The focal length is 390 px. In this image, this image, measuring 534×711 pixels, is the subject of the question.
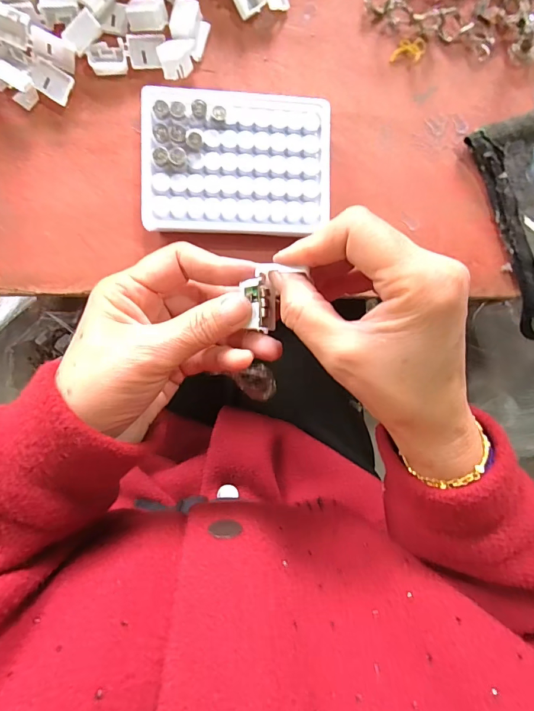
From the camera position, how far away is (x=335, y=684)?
6.55 inches

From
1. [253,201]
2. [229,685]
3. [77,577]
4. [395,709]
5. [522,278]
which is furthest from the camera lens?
[522,278]

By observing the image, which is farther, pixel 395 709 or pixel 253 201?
pixel 253 201

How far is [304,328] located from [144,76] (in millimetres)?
243

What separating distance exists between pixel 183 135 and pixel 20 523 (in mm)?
248

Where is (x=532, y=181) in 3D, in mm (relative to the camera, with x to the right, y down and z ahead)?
(211, -139, 311)

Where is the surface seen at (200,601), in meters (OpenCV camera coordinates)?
(-0.029, 0.110, 0.175)

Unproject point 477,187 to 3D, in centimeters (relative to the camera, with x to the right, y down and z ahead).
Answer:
(16.9, -13.4, 31.4)

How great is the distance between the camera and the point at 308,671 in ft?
0.547

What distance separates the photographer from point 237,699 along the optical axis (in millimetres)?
139

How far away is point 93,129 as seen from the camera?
0.926 feet

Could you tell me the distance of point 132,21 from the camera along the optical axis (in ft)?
0.886

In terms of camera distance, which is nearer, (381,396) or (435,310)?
(435,310)

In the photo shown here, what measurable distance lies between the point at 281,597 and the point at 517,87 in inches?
16.05

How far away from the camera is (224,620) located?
16.8 cm

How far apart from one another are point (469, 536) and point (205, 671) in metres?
0.145

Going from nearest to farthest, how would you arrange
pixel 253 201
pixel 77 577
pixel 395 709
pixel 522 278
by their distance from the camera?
pixel 395 709, pixel 77 577, pixel 253 201, pixel 522 278

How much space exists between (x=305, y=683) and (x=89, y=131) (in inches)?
13.81

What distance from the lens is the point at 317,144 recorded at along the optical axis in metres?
0.282

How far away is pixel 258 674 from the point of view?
150 millimetres

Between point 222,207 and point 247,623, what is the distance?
24.5cm

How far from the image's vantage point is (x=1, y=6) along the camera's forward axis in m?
0.251

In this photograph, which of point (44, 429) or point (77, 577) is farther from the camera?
point (77, 577)
